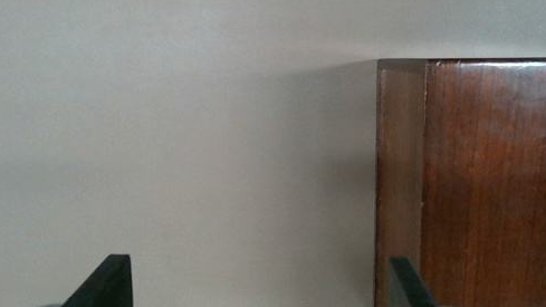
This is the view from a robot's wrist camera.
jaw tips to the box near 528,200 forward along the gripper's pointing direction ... 172 mm.
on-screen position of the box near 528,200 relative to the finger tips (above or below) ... Above.
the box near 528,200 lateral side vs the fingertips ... Right.
